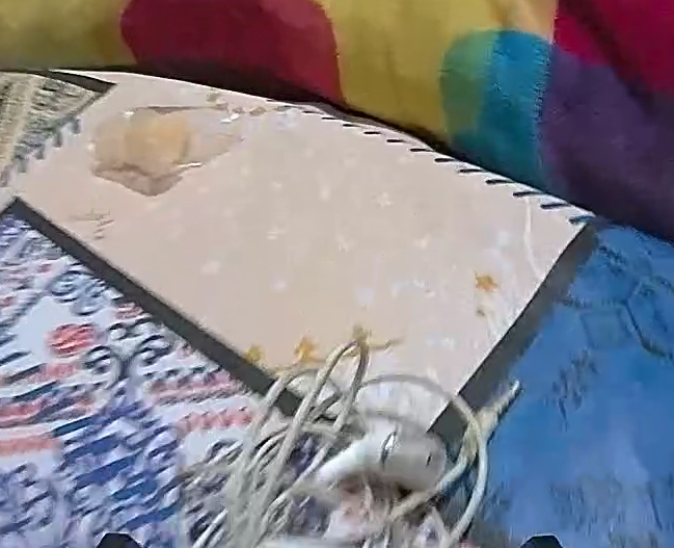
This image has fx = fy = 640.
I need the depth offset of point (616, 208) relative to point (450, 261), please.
4.6 centimeters
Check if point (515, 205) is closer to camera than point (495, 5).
yes
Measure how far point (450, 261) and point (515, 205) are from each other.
3.2 centimeters
